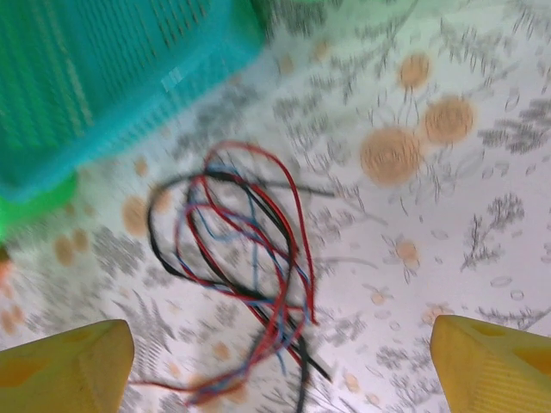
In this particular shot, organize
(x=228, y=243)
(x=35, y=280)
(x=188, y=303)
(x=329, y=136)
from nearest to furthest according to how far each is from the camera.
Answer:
1. (x=329, y=136)
2. (x=228, y=243)
3. (x=188, y=303)
4. (x=35, y=280)

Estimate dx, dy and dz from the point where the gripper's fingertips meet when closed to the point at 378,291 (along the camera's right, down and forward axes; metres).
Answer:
(0.072, 0.026, 0.151)

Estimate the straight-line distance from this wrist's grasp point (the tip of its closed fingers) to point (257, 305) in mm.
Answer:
208

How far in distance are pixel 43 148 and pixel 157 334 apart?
8.48 inches

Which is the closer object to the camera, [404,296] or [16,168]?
[404,296]

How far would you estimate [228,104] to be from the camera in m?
0.282

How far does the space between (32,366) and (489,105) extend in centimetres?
23.9

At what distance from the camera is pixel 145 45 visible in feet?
1.020

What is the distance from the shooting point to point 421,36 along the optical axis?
0.690 feet

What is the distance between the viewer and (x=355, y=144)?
23.8 cm

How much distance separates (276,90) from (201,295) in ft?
0.656

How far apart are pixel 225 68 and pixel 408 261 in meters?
0.187

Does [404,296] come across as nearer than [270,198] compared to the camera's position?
Yes

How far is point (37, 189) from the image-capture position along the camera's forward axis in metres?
0.247

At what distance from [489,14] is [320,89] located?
4.27 inches

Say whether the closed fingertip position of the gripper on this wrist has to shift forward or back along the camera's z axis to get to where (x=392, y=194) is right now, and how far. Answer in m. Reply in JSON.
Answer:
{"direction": "forward", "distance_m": 0.138}

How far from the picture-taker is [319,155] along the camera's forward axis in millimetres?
251

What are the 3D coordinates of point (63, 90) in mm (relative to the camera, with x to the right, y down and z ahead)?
(-210, -113, 324)

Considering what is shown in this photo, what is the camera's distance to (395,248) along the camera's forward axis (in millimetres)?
235

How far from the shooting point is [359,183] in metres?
0.241

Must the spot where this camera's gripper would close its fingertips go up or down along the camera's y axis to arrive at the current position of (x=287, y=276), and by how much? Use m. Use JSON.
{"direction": "down", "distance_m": 0.021}

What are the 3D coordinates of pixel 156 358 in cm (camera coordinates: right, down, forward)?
(-13.4, 16.7, 36.7)

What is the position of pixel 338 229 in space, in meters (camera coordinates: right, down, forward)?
(0.045, 0.017, 0.252)

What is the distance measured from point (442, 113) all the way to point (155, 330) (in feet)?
1.116

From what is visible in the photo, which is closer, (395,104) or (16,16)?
(395,104)

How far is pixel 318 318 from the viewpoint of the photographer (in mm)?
270

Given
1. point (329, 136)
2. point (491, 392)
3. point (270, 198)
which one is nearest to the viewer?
point (491, 392)
